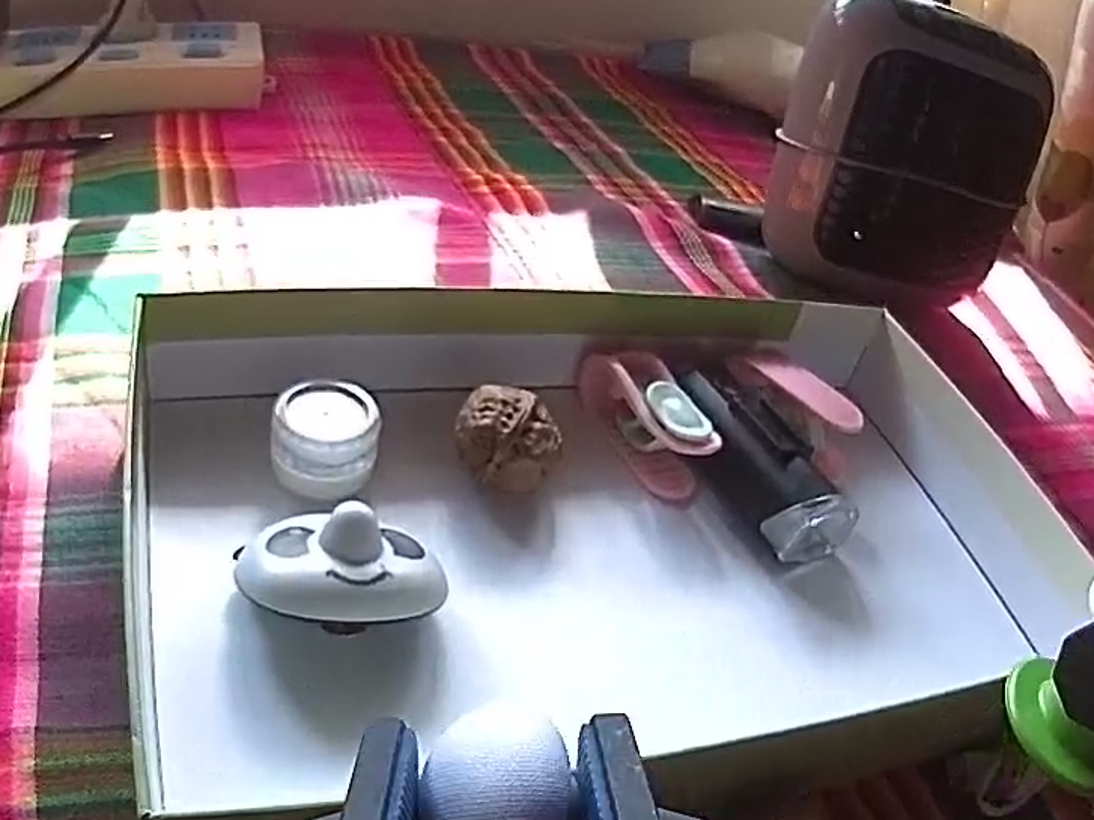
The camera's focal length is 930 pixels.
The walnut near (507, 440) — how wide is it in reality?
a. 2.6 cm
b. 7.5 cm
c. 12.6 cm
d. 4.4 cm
a.
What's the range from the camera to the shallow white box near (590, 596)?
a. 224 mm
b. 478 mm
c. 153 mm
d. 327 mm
a.
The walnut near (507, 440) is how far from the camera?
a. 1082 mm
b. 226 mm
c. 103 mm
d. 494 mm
b.
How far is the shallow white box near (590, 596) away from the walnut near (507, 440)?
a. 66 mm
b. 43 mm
b.
